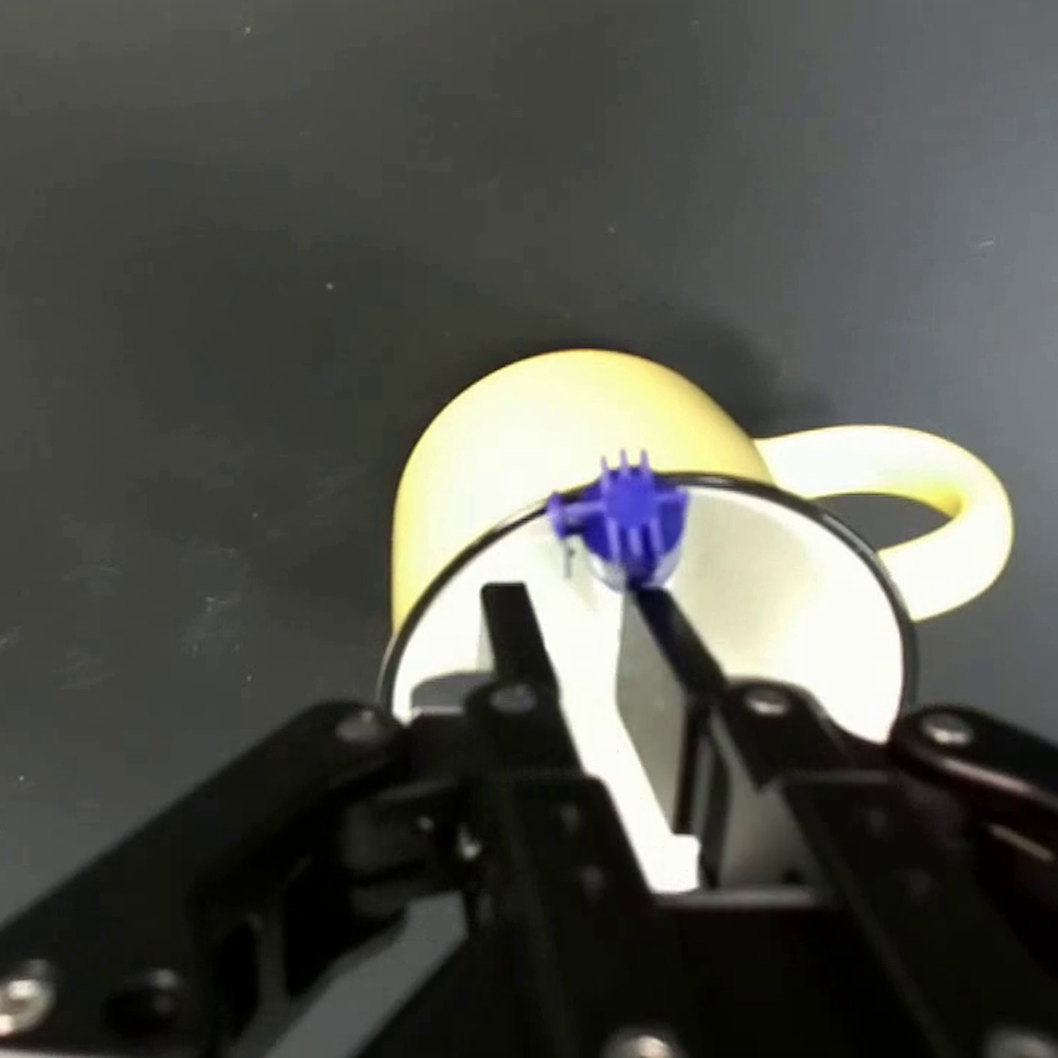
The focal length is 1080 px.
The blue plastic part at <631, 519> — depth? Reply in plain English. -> Relative to the camera, the blue plastic part at <631, 519> sits at a depth of 16 centimetres.
